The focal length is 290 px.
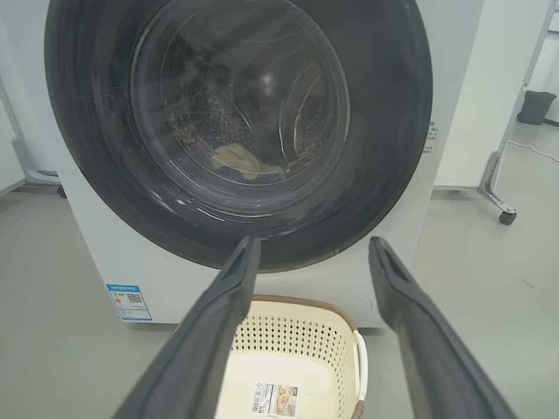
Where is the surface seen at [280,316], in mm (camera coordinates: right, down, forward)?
(3, 205, 548)

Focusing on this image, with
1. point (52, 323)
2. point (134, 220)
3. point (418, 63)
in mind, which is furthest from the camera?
point (52, 323)

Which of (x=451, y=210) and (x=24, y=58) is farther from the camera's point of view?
(x=451, y=210)

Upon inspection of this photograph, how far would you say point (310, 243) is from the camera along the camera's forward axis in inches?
17.05

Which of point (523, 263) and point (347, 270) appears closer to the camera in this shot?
point (347, 270)

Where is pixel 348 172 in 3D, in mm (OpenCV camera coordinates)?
(98, -52, 394)

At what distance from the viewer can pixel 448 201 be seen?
1142mm

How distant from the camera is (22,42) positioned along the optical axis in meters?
0.36

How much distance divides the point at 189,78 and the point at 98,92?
4.91 inches

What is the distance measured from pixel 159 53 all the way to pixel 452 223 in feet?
3.44

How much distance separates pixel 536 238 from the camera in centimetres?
90.5

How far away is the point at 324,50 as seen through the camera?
343 mm

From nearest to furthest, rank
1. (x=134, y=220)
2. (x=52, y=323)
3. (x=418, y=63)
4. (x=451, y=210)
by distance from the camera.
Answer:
(x=418, y=63) → (x=134, y=220) → (x=52, y=323) → (x=451, y=210)

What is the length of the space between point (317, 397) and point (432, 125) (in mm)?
496

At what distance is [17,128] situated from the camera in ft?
4.07

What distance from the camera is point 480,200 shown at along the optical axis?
1.15 m

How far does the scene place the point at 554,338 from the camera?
572 mm

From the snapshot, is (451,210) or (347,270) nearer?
(347,270)

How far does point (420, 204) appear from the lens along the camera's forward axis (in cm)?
43.4

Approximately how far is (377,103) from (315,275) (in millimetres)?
326

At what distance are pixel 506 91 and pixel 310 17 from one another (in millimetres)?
1012

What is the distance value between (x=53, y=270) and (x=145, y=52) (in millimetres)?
759

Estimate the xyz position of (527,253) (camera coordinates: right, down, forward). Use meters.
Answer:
(0.812, 0.147, 0.835)
